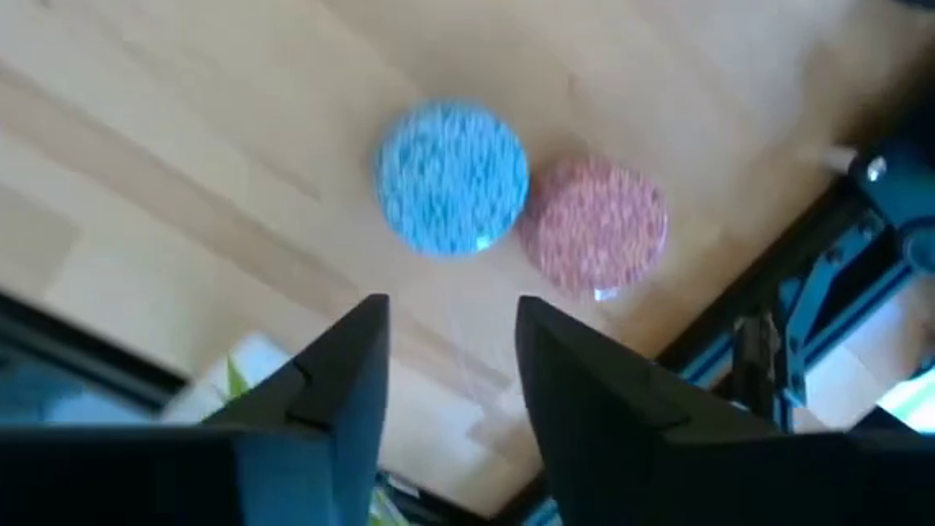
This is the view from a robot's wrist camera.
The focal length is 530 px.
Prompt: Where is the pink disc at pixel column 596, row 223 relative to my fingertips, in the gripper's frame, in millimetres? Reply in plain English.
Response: The fingertips will meet the pink disc at pixel column 596, row 223 after a gripper-frame move of 69 millimetres right, 21 millimetres down and 116 millimetres forward.

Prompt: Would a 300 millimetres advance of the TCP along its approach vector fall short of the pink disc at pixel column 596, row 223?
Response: no

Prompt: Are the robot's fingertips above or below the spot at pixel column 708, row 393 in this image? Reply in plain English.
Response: In the image, the robot's fingertips are above the spot at pixel column 708, row 393.

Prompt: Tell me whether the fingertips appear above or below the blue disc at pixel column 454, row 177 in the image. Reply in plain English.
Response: In the image, the fingertips are below the blue disc at pixel column 454, row 177.

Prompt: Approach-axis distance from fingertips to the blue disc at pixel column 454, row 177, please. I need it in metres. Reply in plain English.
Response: The gripper's remaining advance to be level with the blue disc at pixel column 454, row 177 is 0.10 metres.

